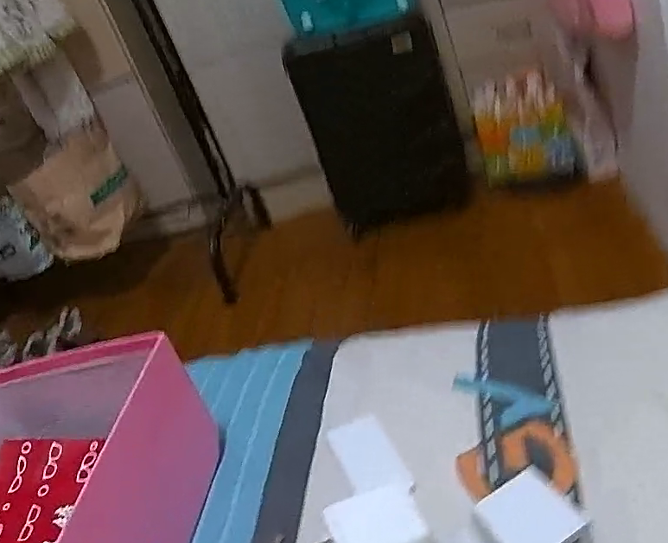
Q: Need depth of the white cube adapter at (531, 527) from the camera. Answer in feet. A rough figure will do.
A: 1
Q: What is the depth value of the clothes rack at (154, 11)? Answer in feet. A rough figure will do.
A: 5
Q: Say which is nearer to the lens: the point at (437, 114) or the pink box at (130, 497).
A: pink box at (130, 497)
